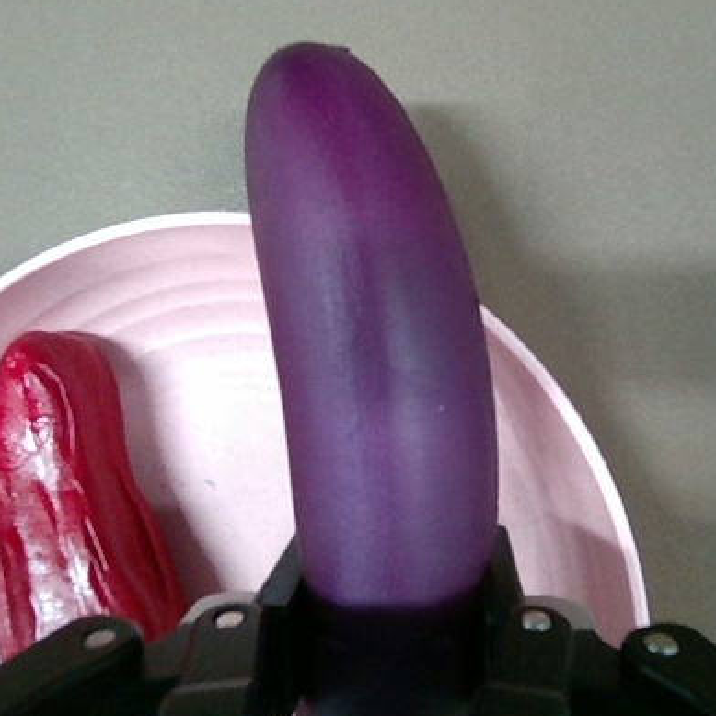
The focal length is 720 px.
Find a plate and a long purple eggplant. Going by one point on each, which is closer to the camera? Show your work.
Plate: pixel (168, 284), depth ≈ 17.5 cm
Long purple eggplant: pixel (363, 262), depth ≈ 10.4 cm
Comparison: 10.4 < 17.5
Closer to the camera: long purple eggplant
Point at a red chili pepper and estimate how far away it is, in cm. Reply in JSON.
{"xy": [78, 547], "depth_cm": 15.6}
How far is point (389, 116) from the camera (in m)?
0.114
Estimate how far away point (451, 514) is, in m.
0.109
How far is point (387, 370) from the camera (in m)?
0.104
